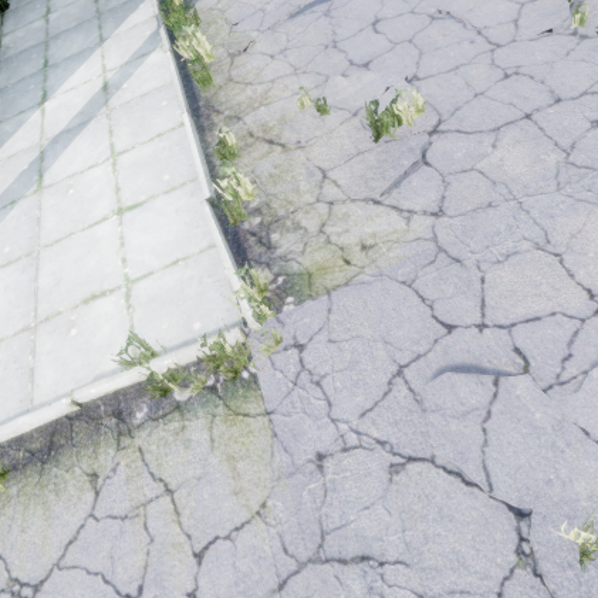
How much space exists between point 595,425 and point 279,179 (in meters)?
3.25

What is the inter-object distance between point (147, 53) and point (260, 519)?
6412 millimetres

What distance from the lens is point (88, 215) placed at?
16.6 feet

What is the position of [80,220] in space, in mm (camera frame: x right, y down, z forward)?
(-2435, -885, 5051)

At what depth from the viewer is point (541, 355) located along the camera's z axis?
120 inches

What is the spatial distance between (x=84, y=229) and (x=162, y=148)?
1.29 meters

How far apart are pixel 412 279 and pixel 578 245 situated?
1228 millimetres

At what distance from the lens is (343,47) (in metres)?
5.27

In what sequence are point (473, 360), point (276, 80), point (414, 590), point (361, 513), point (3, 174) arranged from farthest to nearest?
point (3, 174) → point (276, 80) → point (473, 360) → point (361, 513) → point (414, 590)

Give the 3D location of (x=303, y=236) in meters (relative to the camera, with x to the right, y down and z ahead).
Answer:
(0.04, -0.58, 4.08)

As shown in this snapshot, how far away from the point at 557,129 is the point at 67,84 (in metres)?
6.62

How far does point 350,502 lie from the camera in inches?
117

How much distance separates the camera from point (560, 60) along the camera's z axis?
423 cm

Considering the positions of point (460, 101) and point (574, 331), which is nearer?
point (574, 331)

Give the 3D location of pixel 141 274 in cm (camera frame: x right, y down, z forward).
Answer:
(-152, -25, 440)

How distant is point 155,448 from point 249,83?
426cm

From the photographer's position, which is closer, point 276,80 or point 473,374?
point 473,374

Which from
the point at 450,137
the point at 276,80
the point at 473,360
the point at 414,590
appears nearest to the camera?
the point at 414,590

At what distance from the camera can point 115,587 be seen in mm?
3127

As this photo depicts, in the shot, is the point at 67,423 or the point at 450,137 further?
the point at 450,137

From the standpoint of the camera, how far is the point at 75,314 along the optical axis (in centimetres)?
439

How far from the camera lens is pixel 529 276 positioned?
333cm

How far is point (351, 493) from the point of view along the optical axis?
118 inches
